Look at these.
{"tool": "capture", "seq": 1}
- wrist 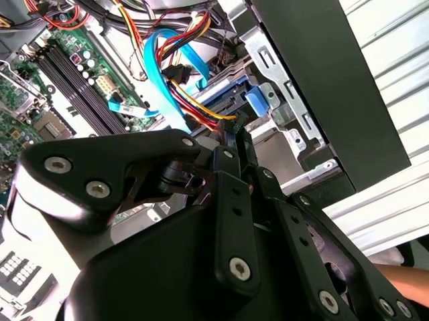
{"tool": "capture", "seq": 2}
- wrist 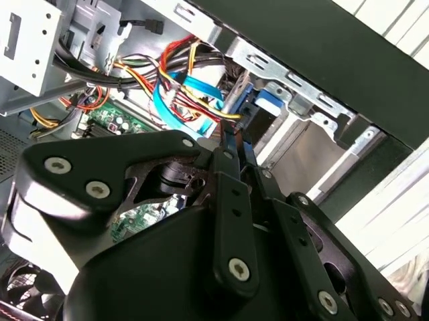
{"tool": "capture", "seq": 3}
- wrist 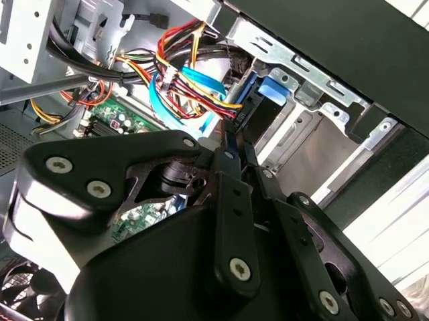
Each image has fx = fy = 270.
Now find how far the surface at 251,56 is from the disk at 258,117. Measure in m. 0.120 metres.
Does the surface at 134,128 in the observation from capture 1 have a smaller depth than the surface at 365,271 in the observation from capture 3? No.
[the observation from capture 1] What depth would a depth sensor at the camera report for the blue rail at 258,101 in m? 0.162 metres.
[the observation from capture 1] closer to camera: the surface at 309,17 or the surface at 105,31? The surface at 309,17.
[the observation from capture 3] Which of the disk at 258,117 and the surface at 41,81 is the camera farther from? The surface at 41,81.
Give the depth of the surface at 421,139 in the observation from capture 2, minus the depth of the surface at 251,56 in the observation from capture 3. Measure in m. -0.110 metres.
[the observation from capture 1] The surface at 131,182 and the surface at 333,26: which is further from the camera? The surface at 333,26.
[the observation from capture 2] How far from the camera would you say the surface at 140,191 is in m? 0.110 metres.
